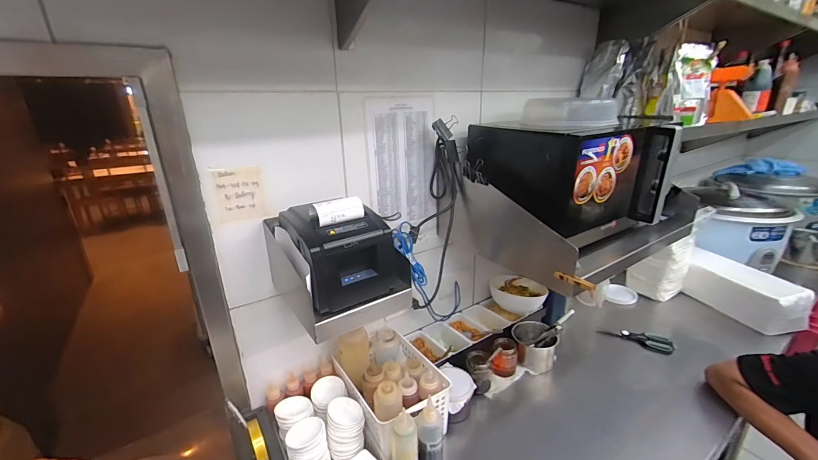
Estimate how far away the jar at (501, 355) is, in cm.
95.7
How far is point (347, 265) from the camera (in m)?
0.543
